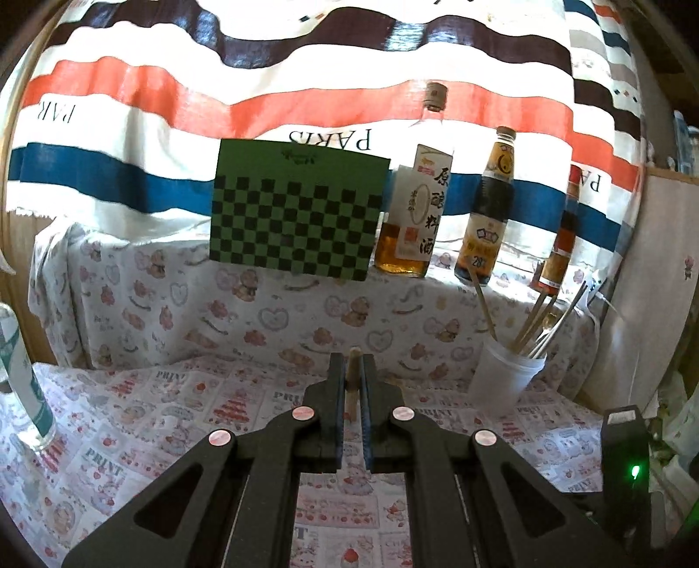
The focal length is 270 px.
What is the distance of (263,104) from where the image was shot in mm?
270

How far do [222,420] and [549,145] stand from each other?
0.539 metres

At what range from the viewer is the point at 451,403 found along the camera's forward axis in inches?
12.95

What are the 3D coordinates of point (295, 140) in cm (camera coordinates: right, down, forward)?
(-7.5, -21.8, 33.8)

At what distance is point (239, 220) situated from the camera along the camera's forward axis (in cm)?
24.9

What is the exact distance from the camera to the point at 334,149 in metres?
0.229

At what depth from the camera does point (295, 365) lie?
34.0 cm

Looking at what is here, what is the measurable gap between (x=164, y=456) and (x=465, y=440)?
0.827ft

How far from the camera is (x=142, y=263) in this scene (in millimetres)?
274

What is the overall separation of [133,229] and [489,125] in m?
0.518

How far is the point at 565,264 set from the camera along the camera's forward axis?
36.5 centimetres

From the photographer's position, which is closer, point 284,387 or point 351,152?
point 351,152

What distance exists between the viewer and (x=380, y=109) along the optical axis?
0.304 m

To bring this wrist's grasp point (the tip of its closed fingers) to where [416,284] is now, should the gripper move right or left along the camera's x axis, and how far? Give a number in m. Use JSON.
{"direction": "right", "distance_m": 0.082}

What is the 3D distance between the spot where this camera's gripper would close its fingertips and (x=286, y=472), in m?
0.077

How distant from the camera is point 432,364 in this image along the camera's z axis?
1.190 feet

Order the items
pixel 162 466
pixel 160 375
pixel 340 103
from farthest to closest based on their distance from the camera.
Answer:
pixel 340 103 > pixel 160 375 > pixel 162 466

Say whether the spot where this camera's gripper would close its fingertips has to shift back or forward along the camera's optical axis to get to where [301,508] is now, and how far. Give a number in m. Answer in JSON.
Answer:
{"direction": "forward", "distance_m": 0.035}

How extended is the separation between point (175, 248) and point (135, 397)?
0.194 metres

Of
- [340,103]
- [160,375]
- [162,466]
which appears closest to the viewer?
[162,466]

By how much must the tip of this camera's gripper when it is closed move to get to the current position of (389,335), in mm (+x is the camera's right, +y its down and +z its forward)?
(52, 20, 203)

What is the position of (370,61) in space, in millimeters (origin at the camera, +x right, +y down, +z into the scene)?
(31, -312, 264)

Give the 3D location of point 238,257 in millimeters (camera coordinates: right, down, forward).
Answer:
(-115, -37, 265)

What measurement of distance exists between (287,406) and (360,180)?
25.3cm

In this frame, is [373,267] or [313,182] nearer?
[313,182]

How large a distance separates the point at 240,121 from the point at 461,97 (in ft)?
0.986

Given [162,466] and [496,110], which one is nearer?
[162,466]
